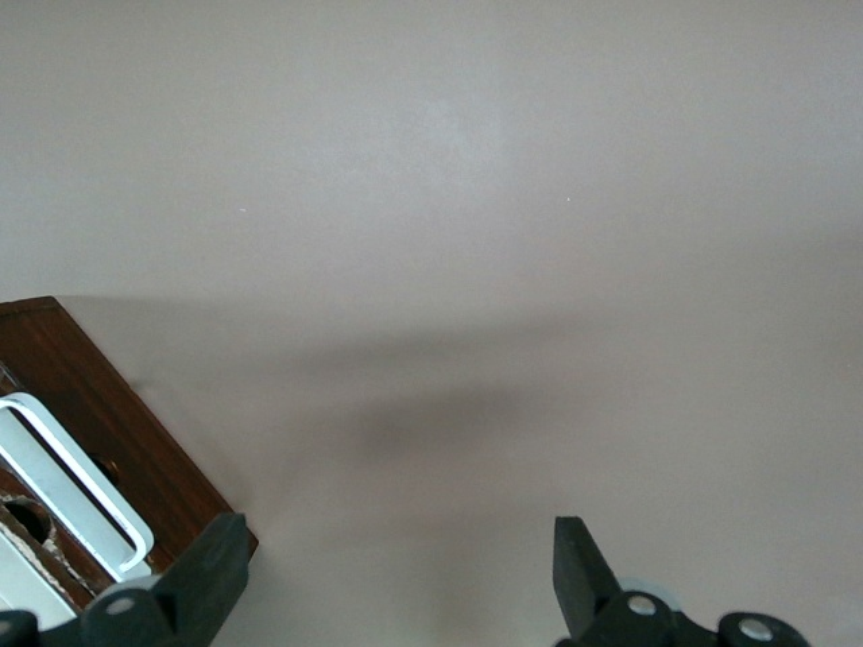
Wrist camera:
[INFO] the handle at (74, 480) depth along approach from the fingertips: 24.3 cm
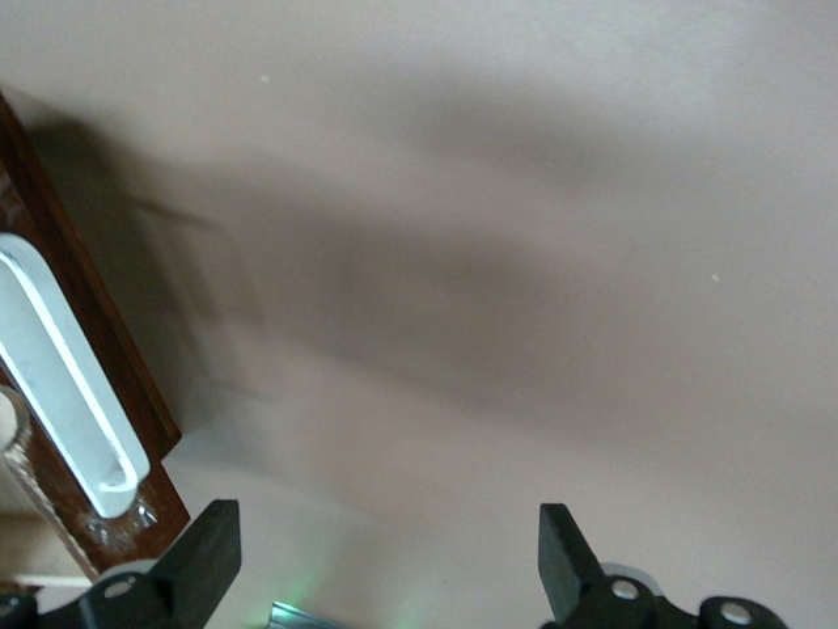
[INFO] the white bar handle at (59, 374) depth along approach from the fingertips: 13.9 cm
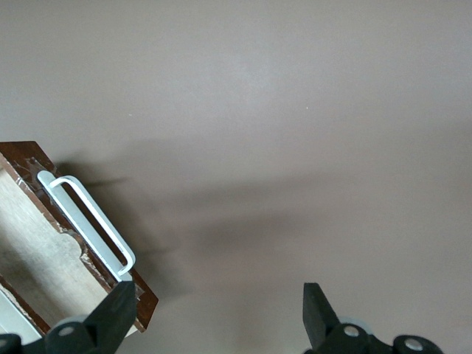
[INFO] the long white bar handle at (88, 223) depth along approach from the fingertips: 25.2 cm
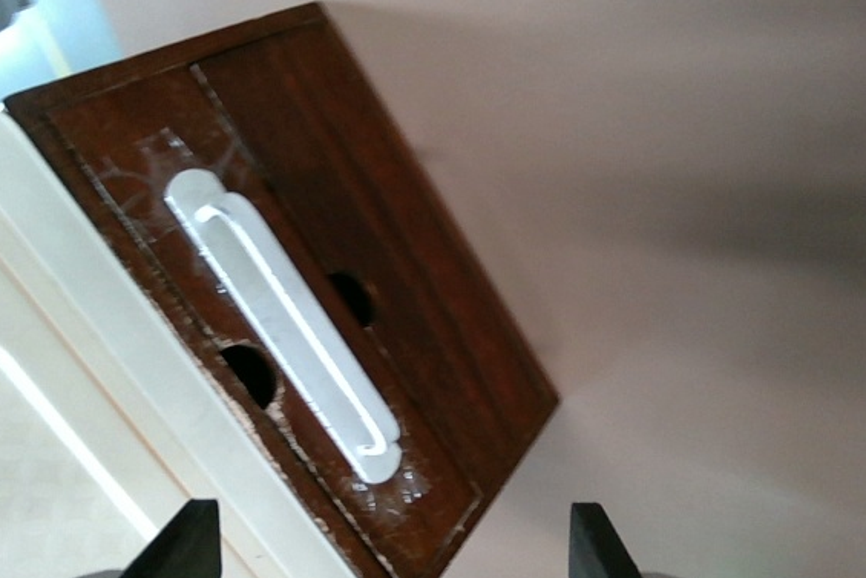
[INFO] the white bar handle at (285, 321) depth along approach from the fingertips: 17.1 cm
